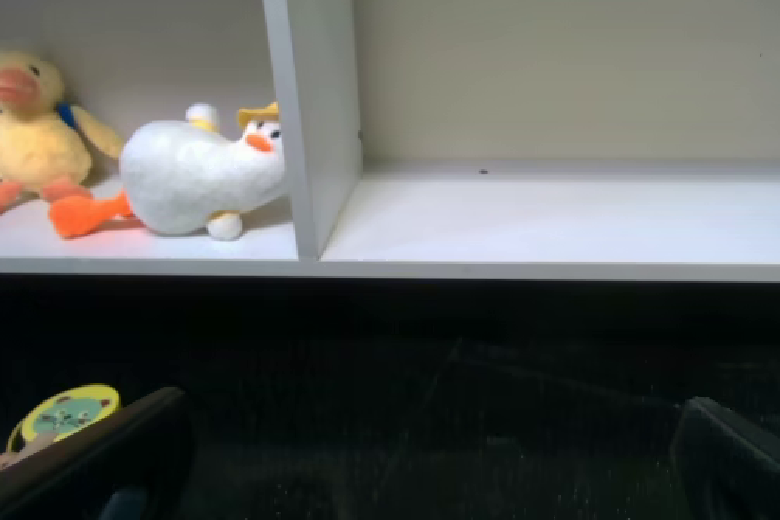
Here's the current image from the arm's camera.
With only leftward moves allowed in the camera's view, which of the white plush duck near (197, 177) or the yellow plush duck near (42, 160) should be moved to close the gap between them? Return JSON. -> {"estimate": "the white plush duck"}
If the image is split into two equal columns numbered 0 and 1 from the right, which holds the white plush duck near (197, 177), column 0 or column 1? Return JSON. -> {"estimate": "column 1"}
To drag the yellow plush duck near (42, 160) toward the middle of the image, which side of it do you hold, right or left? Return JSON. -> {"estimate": "right"}
